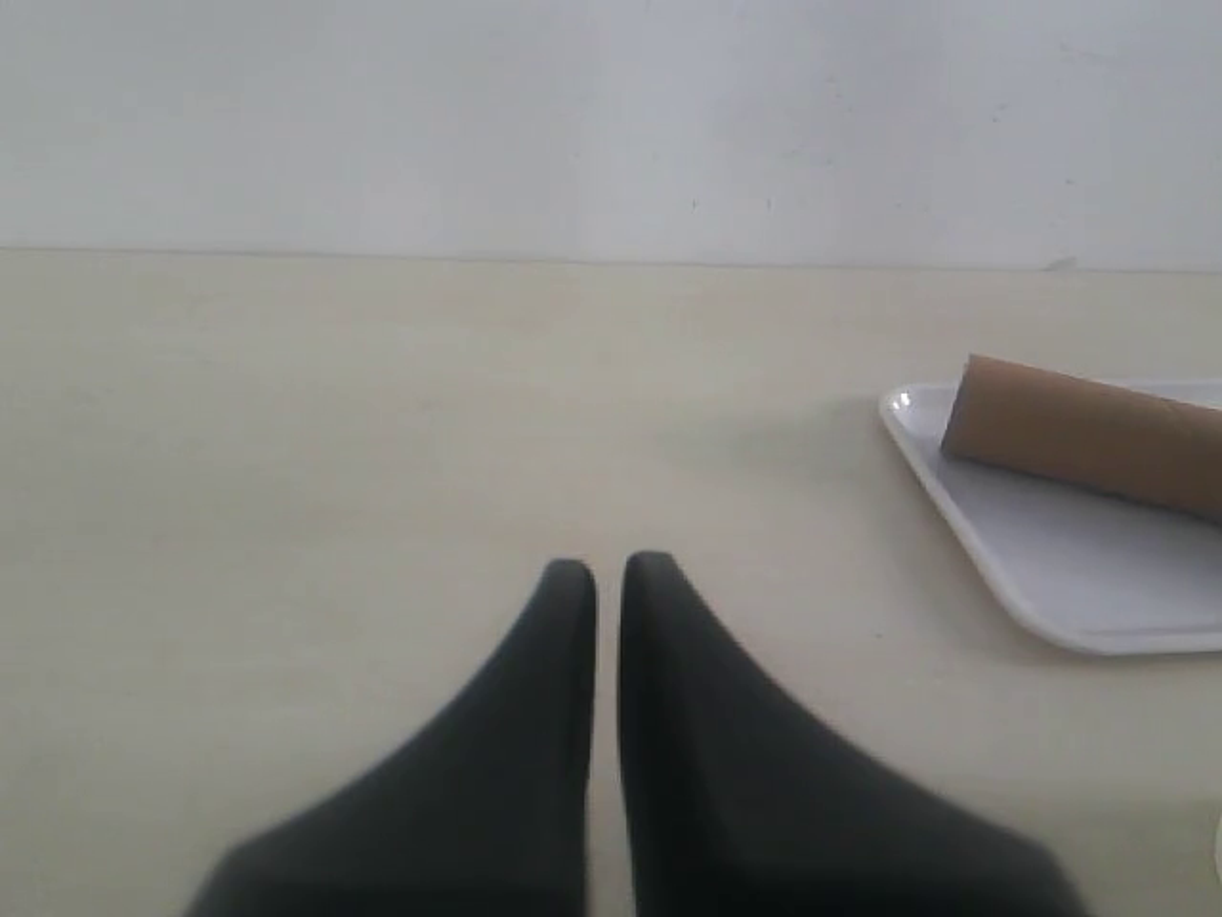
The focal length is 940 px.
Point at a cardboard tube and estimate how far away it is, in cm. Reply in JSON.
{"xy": [1114, 440], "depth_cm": 41.0}
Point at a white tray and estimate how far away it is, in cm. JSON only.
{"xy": [1100, 574], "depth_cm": 40.0}
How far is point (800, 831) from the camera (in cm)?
5.9
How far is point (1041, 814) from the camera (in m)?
0.304
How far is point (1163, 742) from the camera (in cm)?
33.0
